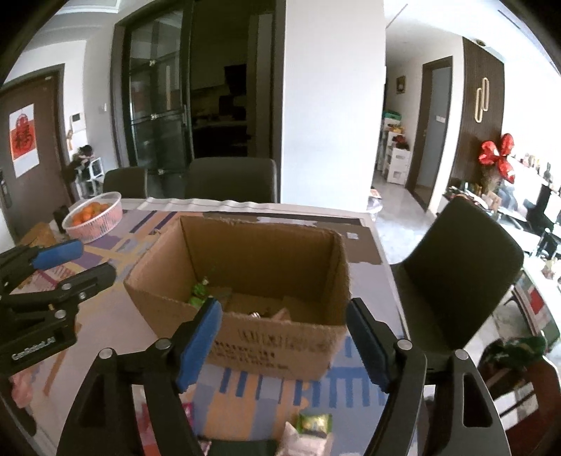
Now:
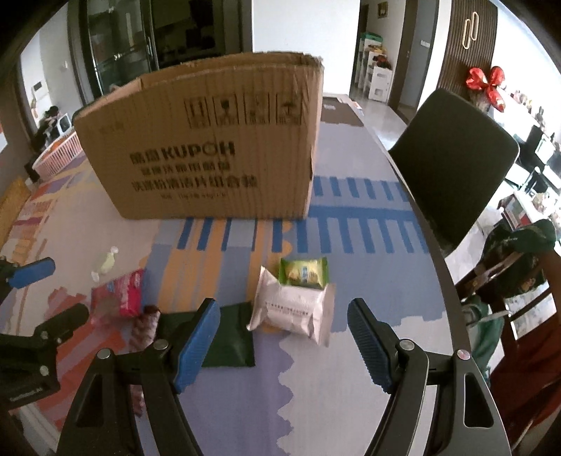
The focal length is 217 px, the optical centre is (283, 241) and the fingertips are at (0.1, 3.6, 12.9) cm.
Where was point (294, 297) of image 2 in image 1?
[306, 443]
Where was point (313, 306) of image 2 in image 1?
[318, 448]
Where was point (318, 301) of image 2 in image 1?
[321, 445]
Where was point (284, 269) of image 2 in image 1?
[301, 422]
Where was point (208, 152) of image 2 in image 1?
[253, 352]
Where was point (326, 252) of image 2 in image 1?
[332, 407]
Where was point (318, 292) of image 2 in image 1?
[323, 439]
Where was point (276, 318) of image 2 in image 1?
[293, 454]
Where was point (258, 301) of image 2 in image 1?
[282, 444]
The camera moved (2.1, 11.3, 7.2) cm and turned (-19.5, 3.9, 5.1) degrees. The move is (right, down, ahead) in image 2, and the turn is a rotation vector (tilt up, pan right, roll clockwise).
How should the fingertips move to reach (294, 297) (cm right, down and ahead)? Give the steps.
Same point in image 1: (306, 443)
Lens distortion: too large to triangulate
Estimated depth ≈ 15.0 cm
Right of the camera = (x - centre x) × depth / focal length = (294 - 283) × 15.0 / 217 = 0.8 cm
Down from the camera = (y - centre y) × depth / focal length = (297 - 241) × 15.0 / 217 = 3.9 cm
Offset = (right, down, depth) - fingertips = (0.8, 3.9, 15.0) - (0.1, 3.6, 12.9) = (0.7, 0.3, 2.1) cm
Between the fingers? no
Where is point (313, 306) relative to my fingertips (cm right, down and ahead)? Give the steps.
Same point in image 1: (318, 448)
Lens distortion: too large to triangulate
Estimated depth ≈ 15.1 cm
Right of the camera ≈ 2.1 cm
Down from the camera ≈ 4.7 cm
Offset = (right, down, depth) - fingertips = (2.1, 4.7, 15.1) - (0.1, 3.6, 12.9) = (2.0, 1.1, 2.2) cm
Between the fingers? no
